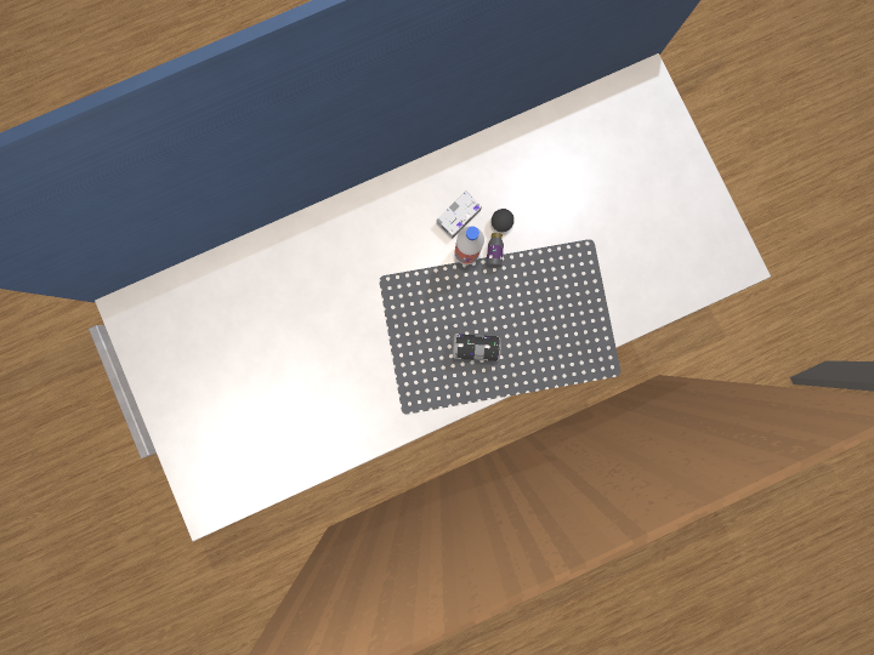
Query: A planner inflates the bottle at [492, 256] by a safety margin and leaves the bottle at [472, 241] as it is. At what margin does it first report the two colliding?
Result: 0.8 inches
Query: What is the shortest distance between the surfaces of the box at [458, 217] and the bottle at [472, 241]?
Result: 0.9 inches
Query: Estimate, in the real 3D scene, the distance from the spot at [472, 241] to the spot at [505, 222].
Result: 6.8 inches
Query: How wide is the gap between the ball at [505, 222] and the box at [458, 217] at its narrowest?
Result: 1.4 inches
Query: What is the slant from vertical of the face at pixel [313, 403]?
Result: 90 degrees
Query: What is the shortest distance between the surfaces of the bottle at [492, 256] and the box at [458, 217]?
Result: 2.7 inches
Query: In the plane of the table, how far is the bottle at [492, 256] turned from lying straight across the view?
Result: 84 degrees
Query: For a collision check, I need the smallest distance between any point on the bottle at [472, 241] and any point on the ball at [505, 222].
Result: 2.4 inches
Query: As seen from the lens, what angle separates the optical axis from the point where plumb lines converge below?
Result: 3 degrees
